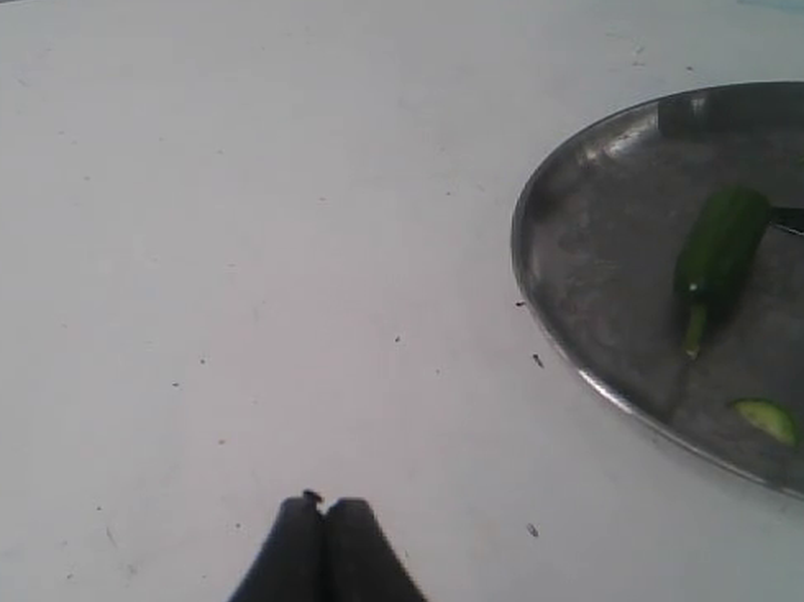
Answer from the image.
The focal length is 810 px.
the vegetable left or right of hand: right
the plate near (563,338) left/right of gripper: right
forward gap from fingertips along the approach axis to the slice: 14.4 centimetres
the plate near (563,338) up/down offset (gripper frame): down: 3.3 centimetres
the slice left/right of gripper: right
